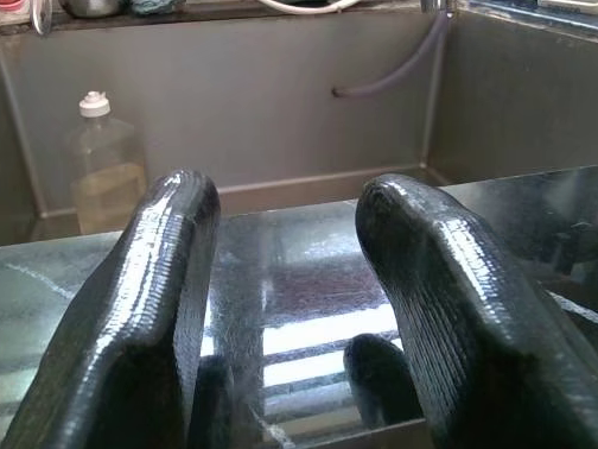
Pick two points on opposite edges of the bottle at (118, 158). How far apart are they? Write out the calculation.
Actual size ≈ 6.9 cm
Edge pixels: (76, 164), (142, 155)
Size in the image = √((142 - 76)² + (164 - 155)²) = 67 px
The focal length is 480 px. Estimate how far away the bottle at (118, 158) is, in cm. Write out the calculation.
Distance from the camera = focal length × actual size / size in the image = 480 × 6.9 / 67 = 49.4 cm
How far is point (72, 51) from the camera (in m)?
0.506
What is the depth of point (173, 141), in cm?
57.5
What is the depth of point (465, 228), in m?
0.070
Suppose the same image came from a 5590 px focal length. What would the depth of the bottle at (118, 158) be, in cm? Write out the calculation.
Distance from the camera = focal length × actual size / size in the image = 5590 × 6.9 / 67 = 575.7 cm
